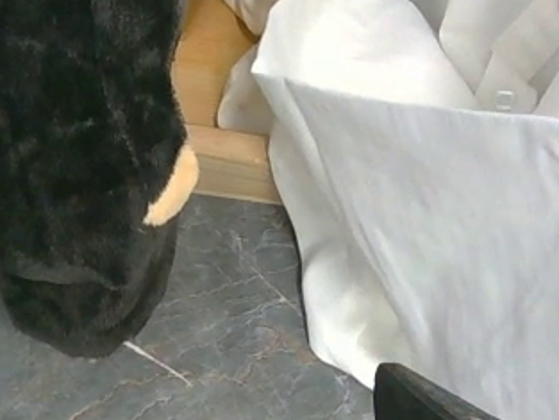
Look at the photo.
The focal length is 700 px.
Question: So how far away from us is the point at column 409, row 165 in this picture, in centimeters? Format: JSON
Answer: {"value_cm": 24.5}

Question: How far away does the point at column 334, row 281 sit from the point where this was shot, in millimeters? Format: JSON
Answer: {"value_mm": 399}

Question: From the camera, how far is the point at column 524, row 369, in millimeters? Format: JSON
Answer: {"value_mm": 253}

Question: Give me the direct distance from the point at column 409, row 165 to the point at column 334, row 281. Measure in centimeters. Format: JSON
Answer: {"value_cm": 16.4}

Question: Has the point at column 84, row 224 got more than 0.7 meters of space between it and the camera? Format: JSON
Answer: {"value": false}

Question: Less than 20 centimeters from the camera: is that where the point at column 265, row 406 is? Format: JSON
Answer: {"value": false}

